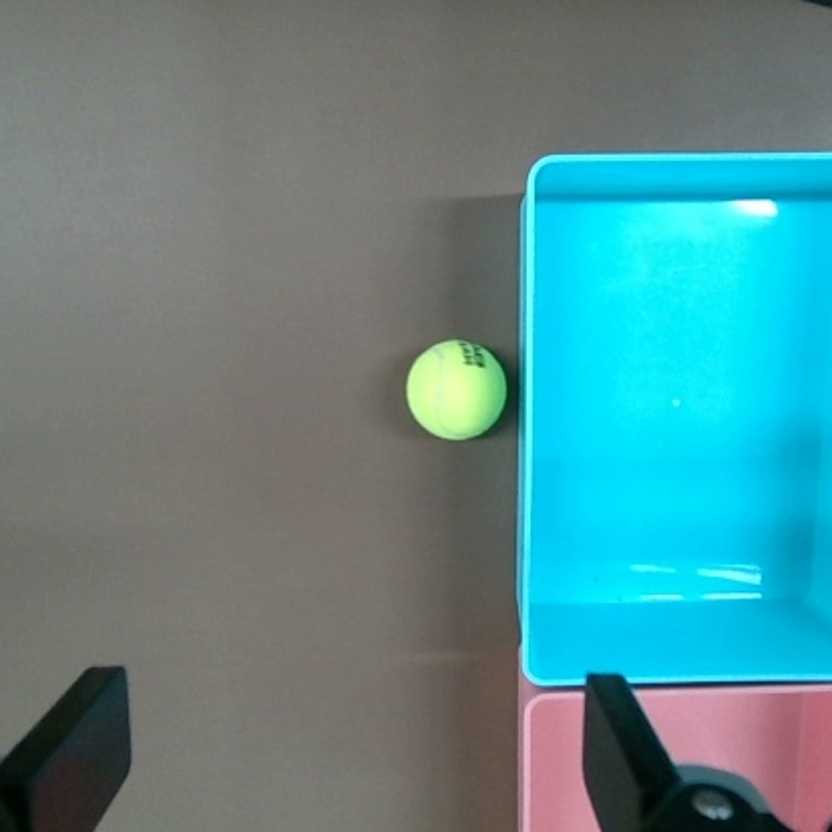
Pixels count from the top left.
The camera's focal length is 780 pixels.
Question: Tell me whether the yellow-green tennis ball is left or right of the end effector.
Answer: right

Question: on the wrist cam picture how far up or down is the yellow-green tennis ball from where the fingers aim
Answer in mm.
Answer: up by 33mm

Question: What's the along-axis gap between the gripper tips and the yellow-green tennis ball, in mm?
Answer: around 333mm

